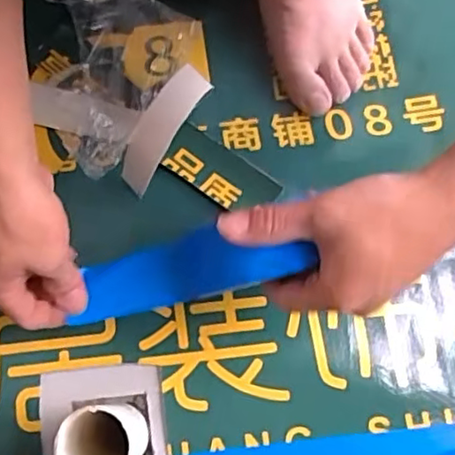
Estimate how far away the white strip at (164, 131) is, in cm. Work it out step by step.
Opposite edges: (195, 69), (125, 181)
True size: about 10.9 cm
Size in the image = sqrt((195 - 125)^2 + (181 - 69)^2) = 132 px
Focal length: about 620 px
Distance from the camera = focal length * true size / size in the image = 620 * 10.9 / 132 = 51.2 cm
